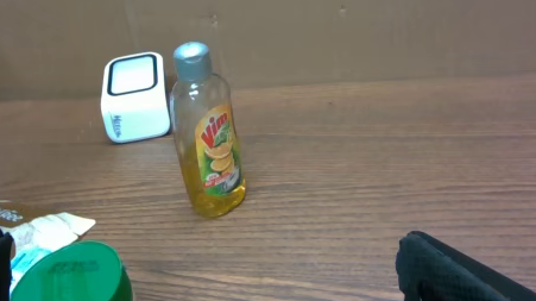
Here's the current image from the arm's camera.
range to the yellow bottle at (x=200, y=96) (centimeters): 33
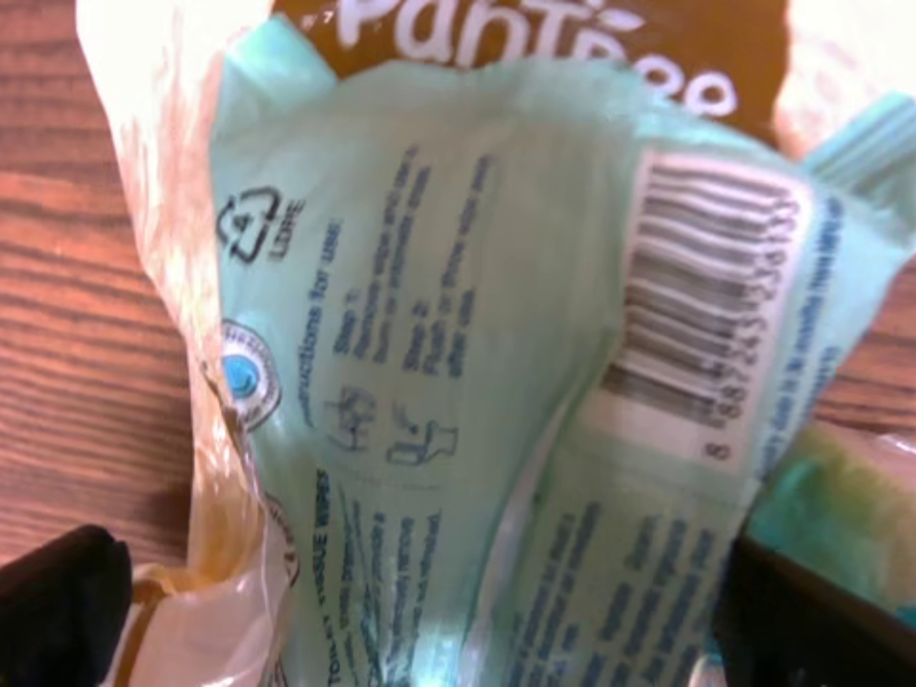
range to the green packet at (x=554, y=292) (centimeters): 8
